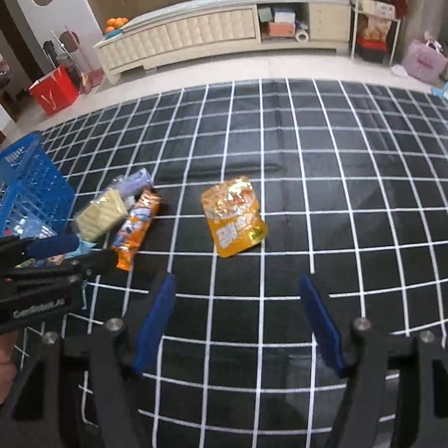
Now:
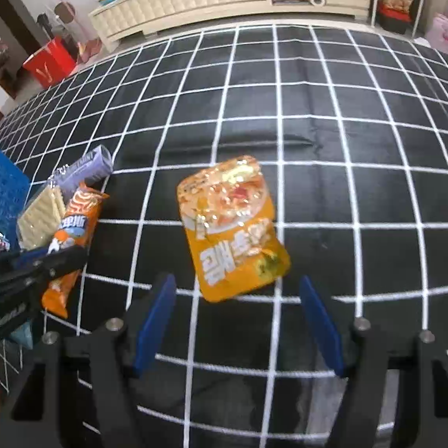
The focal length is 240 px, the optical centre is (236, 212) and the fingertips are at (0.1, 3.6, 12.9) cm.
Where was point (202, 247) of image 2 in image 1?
[217, 227]
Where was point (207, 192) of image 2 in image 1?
[219, 197]
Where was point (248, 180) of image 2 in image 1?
[244, 190]
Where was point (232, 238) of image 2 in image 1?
[235, 220]
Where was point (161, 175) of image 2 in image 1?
[189, 189]
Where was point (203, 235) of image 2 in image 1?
[218, 220]
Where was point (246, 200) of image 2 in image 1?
[243, 200]
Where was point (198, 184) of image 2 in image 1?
[214, 192]
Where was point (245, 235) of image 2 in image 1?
[243, 218]
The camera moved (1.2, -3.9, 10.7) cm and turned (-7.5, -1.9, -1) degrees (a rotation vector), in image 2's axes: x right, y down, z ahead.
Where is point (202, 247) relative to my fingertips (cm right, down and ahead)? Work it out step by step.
In image 1: (217, 227)
Lens distortion: small
Corrected for the turn = (217, 227) rotated by (7.5, 1.9, 1) degrees = (225, 195)
Parallax in y = 195 − 247 = -52 px
Pixels from centre = 195 − 212 = -17 px
Depth = (focal length × move down − pixels from centre × move ahead) / parallax = (240 × (-3.9) − (-17) × 10.7) / (-52) = (-936 − (-181.9)) / (-52) = -754.1 / (-52) = 14.5 cm
Right of the camera = (x − centre x) × depth / focal length = (202 − 236) × 14.5 / 240 = -2.1 cm
Down from the camera = (y − centre y) × depth / focal length = (247 − 212) × 14.5 / 240 = 2.1 cm
Offset = (right, down, depth) − fingertips = (-2.1, 2.1, 14.5) − (0.1, 3.6, 12.9) = (-2.2, -1.5, 1.6) cm
Is that point where the fingertips would close? no
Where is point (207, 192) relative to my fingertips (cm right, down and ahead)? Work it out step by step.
In image 1: (219, 197)
Lens distortion: small
Corrected for the turn = (219, 197) rotated by (7.5, 1.9, 1) degrees = (227, 165)
Parallax in y = 165 − 192 = -27 px
Pixels from centre = 165 − 212 = -47 px
Depth = (focal length × move down − pixels from centre × move ahead) / parallax = (240 × (-3.9) − (-47) × 10.7) / (-27) = (-936 − (-502.9)) / (-27) = -433.1 / (-27) = 16.0 cm
Right of the camera = (x − centre x) × depth / focal length = (207 − 236) × 16.0 / 240 = -1.9 cm
Down from the camera = (y − centre y) × depth / focal length = (192 − 212) × 16.0 / 240 = -1.3 cm
Offset = (right, down, depth) − fingertips = (-1.9, -1.3, 16.0) − (0.1, 3.6, 12.9) = (-2.0, -4.9, 3.1) cm
Is that point where the fingertips would close? no
